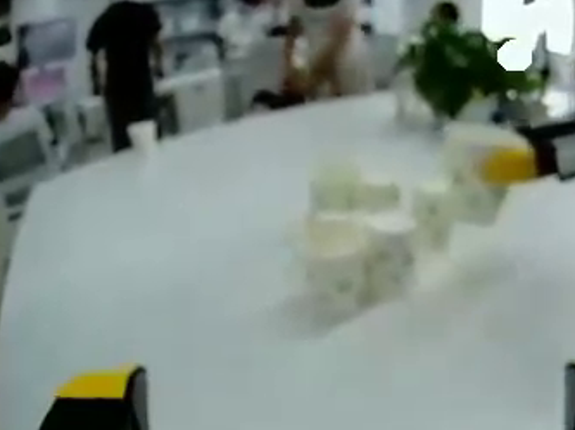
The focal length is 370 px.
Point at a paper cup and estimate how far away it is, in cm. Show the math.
Location: (391, 263)
Endpoints: (368, 256), (413, 256)
Apparent size = 413 − 368 = 45 px
Real size ≈ 4.7 cm
Depth = focal length × real size / apparent size = 370 × 4.7 / 45 = 38.6 cm
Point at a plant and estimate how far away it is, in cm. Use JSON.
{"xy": [453, 61], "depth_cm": 81.1}
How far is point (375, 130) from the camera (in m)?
0.991
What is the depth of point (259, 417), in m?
0.260
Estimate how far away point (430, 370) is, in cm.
29.8
